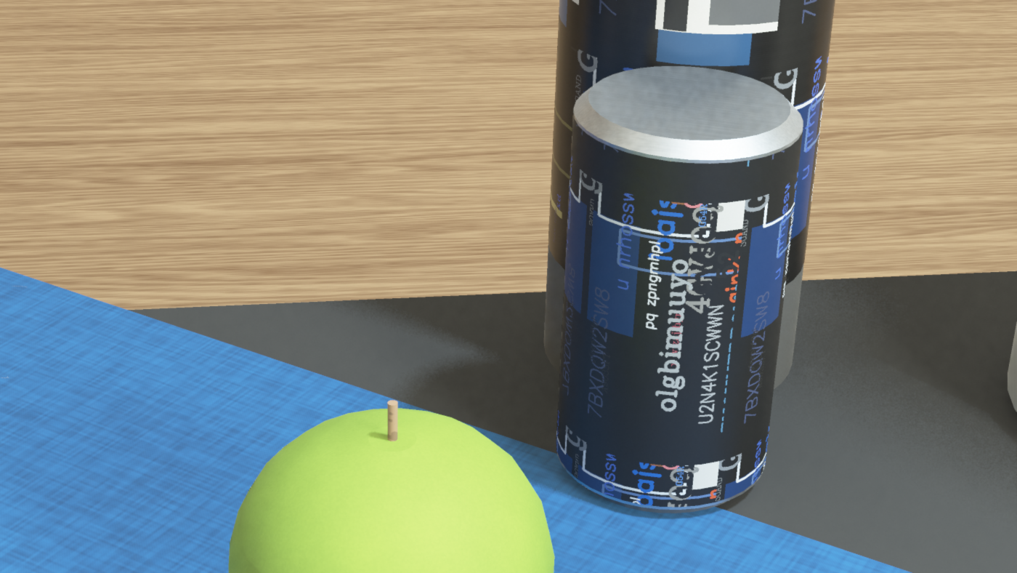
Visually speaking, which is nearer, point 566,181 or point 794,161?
point 794,161

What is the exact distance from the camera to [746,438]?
554mm

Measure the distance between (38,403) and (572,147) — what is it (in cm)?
20.2

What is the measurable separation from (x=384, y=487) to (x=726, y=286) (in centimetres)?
13.4

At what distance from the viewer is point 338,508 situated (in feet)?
1.426

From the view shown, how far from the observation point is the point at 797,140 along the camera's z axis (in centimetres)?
52.1

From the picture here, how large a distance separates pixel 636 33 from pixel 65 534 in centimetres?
22.6

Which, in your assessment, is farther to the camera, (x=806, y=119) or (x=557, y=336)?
(x=557, y=336)

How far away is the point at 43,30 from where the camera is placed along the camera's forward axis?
309.2 cm

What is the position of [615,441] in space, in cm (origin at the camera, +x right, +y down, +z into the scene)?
(3.2, 4.6, 55.0)

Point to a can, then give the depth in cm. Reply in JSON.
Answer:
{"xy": [674, 284], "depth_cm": 52.1}

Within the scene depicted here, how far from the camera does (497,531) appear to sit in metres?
0.441

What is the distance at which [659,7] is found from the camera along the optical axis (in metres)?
0.556

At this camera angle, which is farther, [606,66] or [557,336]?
[557,336]

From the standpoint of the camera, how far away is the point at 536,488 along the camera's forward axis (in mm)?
571

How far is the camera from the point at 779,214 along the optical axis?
525 millimetres

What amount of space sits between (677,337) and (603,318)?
23 mm

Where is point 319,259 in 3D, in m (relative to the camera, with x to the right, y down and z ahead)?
(-0.242, -0.034, 2.364)
